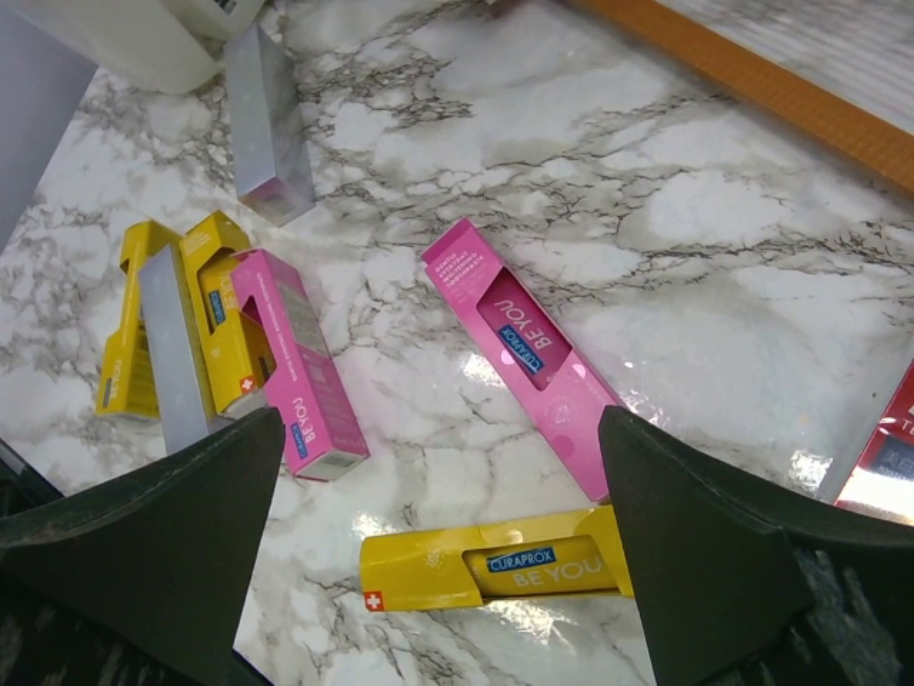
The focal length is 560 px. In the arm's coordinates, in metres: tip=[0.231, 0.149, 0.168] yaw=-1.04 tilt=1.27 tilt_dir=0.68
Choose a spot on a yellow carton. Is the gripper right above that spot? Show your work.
Yellow carton: pixel (566, 553)
Going straight down, the gripper lands at: (565, 476)
Gap right in the image ≈ -0.003 m
Gap up in the image ≈ -0.033 m
Image right, in the arm's axes = (cos(yaw), sin(yaw)) = (cos(-1.04), sin(-1.04)) = (0.506, -0.862)
Image up, in the arm's axes = (-sin(yaw), cos(yaw)) = (0.862, 0.506)
Move = gap right * image right + gap up * image up = -0.003 * (0.506, -0.862) + (-0.033) * (0.862, 0.506) = (-0.030, -0.014) m
Target = tip + move = (0.231, 0.149) + (-0.030, -0.014) = (0.201, 0.135) m
Distance to move = sqrt((-0.030)^2 + (-0.014)^2) = 0.033 m
Lined up (within 0.02 m)? 0.033 >= 0.02, so no
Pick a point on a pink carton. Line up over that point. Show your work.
Pink carton: pixel (560, 389)
Going straight down, the gripper lands at: (565, 476)
Gap right in the image ≈ 0.001 m
Gap up in the image ≈ 0.040 m
Image right, in the arm's axes = (cos(yaw), sin(yaw)) = (cos(-1.04), sin(-1.04)) = (0.506, -0.862)
Image up, in the arm's axes = (-sin(yaw), cos(yaw)) = (0.862, 0.506)
Move = gap right * image right + gap up * image up = 0.001 * (0.506, -0.862) + 0.040 * (0.862, 0.506) = (0.035, 0.019) m
Target = tip + move = (0.231, 0.149) + (0.035, 0.019) = (0.266, 0.168) m
Distance to move = sqrt(0.035^2 + 0.019^2) = 0.040 m
Already lined up (within 0.02 m)? 0.040 >= 0.02, so no
